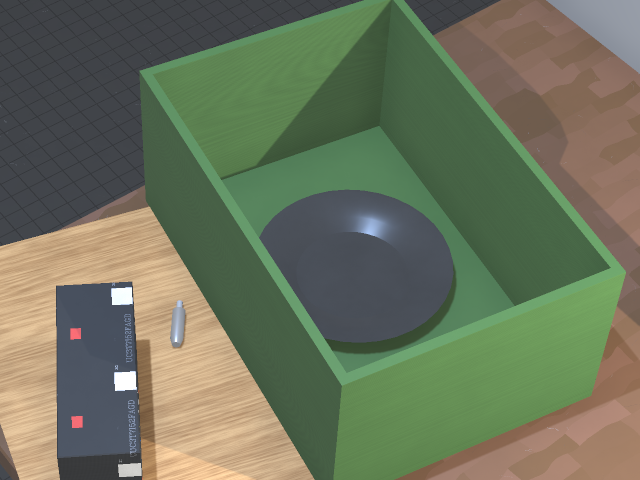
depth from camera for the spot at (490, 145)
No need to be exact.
Approx. 5 ft
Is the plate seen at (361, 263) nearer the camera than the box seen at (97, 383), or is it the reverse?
The box
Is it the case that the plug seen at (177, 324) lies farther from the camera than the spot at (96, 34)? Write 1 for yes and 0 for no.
0
